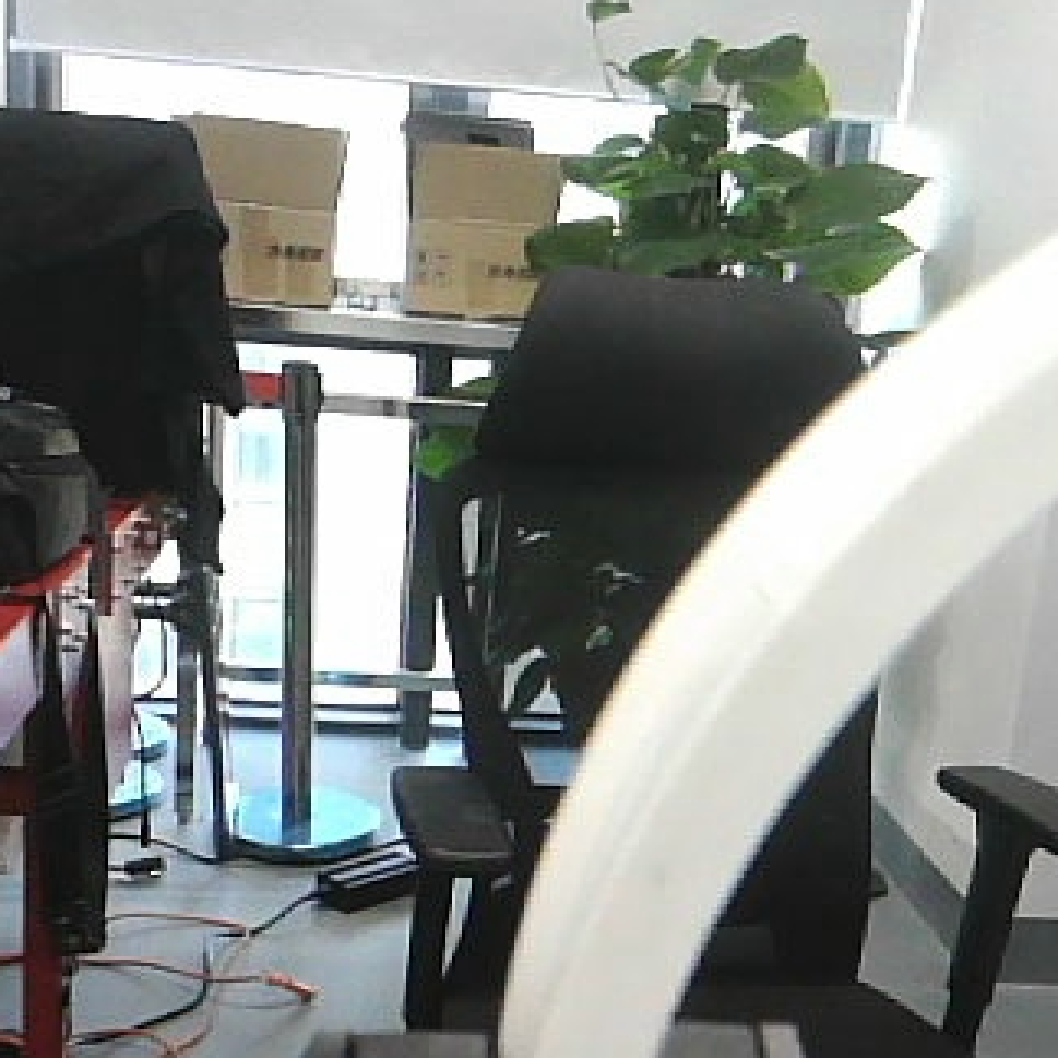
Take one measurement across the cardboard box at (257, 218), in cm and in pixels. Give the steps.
True size ≈ 28.4 cm
Opposite edges: (250, 300), (266, 121)
Apparent size = √((266 − 250)² + (300 − 121)²) = 180 px
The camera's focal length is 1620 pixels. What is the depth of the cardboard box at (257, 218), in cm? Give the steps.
Distance from the camera = focal length × true size ÷ apparent size = 1620 × 28.4 ÷ 180 = 255.6 cm
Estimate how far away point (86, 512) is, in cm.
168.1
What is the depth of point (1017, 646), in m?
2.426
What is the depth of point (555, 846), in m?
0.097
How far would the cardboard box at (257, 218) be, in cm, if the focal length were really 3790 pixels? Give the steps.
Distance from the camera = focal length × true size ÷ apparent size = 3790 × 28.4 ÷ 180 = 598.0 cm
